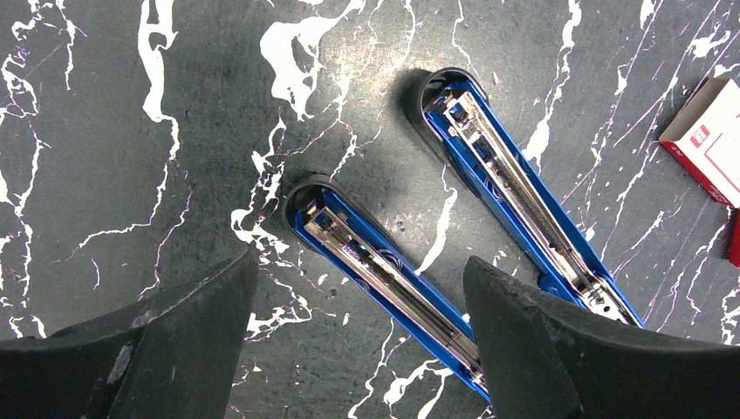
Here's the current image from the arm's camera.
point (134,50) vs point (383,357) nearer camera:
point (134,50)
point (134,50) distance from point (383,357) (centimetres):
19.4
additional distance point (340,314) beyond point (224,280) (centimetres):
8.9
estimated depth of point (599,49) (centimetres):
18.1
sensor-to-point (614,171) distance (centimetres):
20.5
